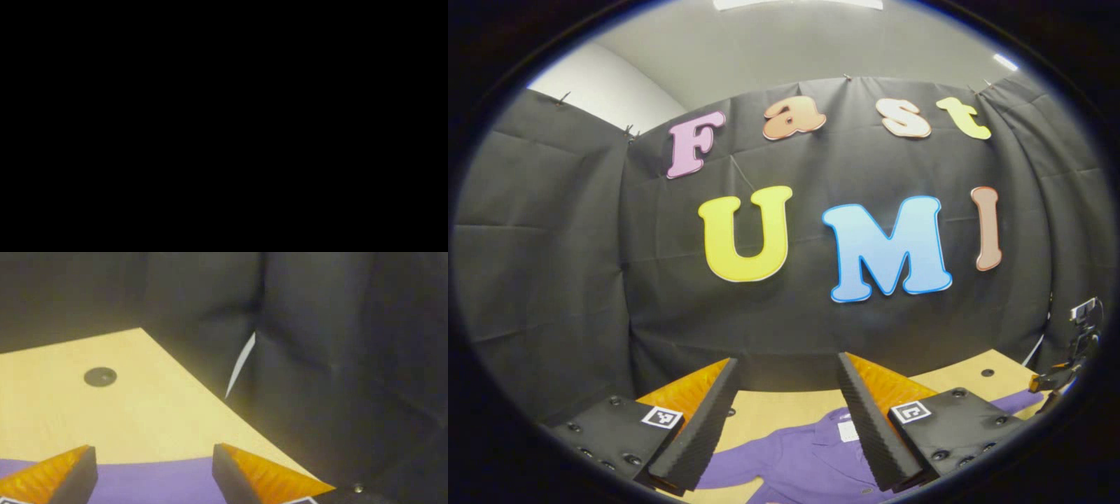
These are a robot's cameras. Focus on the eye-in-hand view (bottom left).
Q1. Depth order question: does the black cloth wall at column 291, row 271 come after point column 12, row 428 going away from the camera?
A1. yes

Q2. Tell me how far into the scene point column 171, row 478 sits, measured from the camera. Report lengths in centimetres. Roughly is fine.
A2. 27 cm

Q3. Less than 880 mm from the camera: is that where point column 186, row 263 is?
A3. yes

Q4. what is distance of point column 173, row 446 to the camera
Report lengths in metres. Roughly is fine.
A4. 0.31 m

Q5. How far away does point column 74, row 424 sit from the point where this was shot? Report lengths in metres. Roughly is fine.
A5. 0.30 m

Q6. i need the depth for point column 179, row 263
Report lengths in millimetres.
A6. 508 mm

